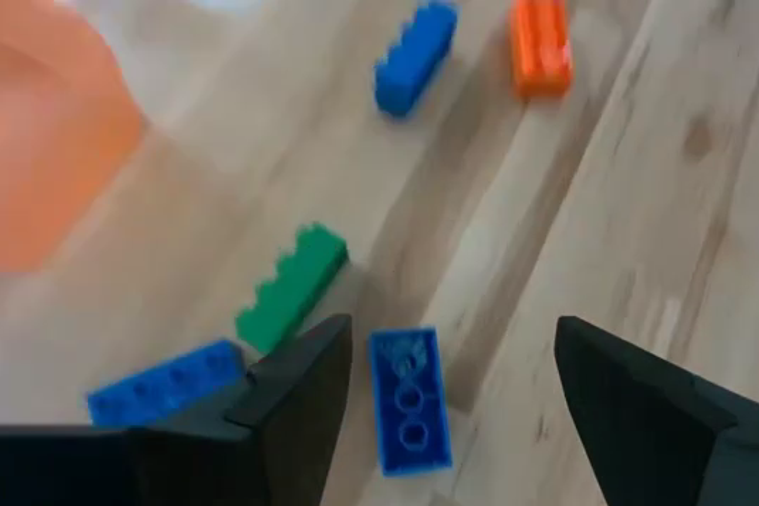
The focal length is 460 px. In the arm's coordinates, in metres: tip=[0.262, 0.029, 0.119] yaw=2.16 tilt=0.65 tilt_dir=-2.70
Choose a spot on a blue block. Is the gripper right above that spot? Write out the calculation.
Blue block: pixel (409, 391)
Going straight down, the gripper lands at: (416, 368)
Gap right in the picture: about -0.004 m
Gap up in the picture: about -0.011 m
Picture right, in the arm's axes = (cos(yaw), sin(yaw)) = (cos(2.16), sin(2.16)) = (-0.556, 0.831)
Picture up, in the arm's axes = (-sin(yaw), cos(yaw)) = (-0.831, -0.556)
Move = gap right * picture right + gap up * picture up = -0.004 * (-0.556, 0.831) + (-0.011) * (-0.831, -0.556) = (0.011, 0.003) m
Target = tip + move = (0.262, 0.029) + (0.011, 0.003) = (0.273, 0.032) m
Length of the move = sqrt(0.011^2 + 0.003^2) = 0.011 m
Lined up (within 0.02 m)? 0.011 < 0.02, so yes
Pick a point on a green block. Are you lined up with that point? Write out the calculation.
Green block: pixel (290, 295)
Going straight down, the gripper lands at: (416, 368)
Gap right in the picture: about -0.062 m
Gap up in the picture: about 0.033 m
Picture right, in the arm's axes = (cos(yaw), sin(yaw)) = (cos(2.16), sin(2.16)) = (-0.556, 0.831)
Picture up, in the arm's axes = (-sin(yaw), cos(yaw)) = (-0.831, -0.556)
Move = gap right * picture right + gap up * picture up = -0.062 * (-0.556, 0.831) + 0.033 * (-0.831, -0.556) = (0.007, -0.070) m
Target = tip + move = (0.262, 0.029) + (0.007, -0.070) = (0.269, -0.041) m
Length of the move = sqrt(0.007^2 + (-0.070)^2) = 0.070 m
Lined up (within 0.02 m)? 0.070 >= 0.02, so no
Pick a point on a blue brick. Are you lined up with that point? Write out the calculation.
Blue brick: pixel (406, 70)
Going straight down, the gripper lands at: (416, 368)
Gap right in the picture: about -0.007 m
Gap up in the picture: about 0.159 m
Picture right, in the arm's axes = (cos(yaw), sin(yaw)) = (cos(2.16), sin(2.16)) = (-0.556, 0.831)
Picture up, in the arm's axes = (-sin(yaw), cos(yaw)) = (-0.831, -0.556)
Move = gap right * picture right + gap up * picture up = -0.007 * (-0.556, 0.831) + 0.159 * (-0.831, -0.556) = (-0.128, -0.094) m
Target = tip + move = (0.262, 0.029) + (-0.128, -0.094) = (0.134, -0.065) m
Length of the move = sqrt((-0.128)^2 + (-0.094)^2) = 0.159 m
Lined up (within 0.02 m)? 0.159 >= 0.02, so no
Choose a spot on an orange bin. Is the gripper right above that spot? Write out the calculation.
Orange bin: pixel (46, 68)
Going straight down, the gripper lands at: (416, 368)
Gap right in the picture: about -0.212 m
Gap up in the picture: about 0.166 m
Picture right, in the arm's axes = (cos(yaw), sin(yaw)) = (cos(2.16), sin(2.16)) = (-0.556, 0.831)
Picture up, in the arm's axes = (-sin(yaw), cos(yaw)) = (-0.831, -0.556)
Move = gap right * picture right + gap up * picture up = -0.212 * (-0.556, 0.831) + 0.166 * (-0.831, -0.556) = (-0.020, -0.268) m
Target = tip + move = (0.262, 0.029) + (-0.020, -0.268) = (0.242, -0.239) m
Length of the move = sqrt((-0.020)^2 + (-0.268)^2) = 0.269 m
Lined up (within 0.02 m)? 0.269 >= 0.02, so no
